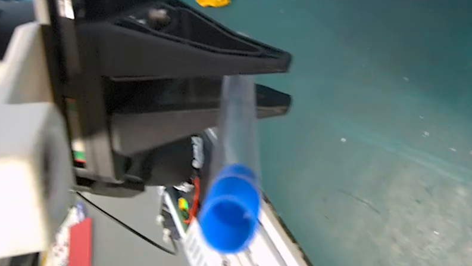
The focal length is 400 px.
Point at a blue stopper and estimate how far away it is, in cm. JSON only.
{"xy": [231, 209], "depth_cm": 10.6}
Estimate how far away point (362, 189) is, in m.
0.308
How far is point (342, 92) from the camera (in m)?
0.340
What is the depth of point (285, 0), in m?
0.415
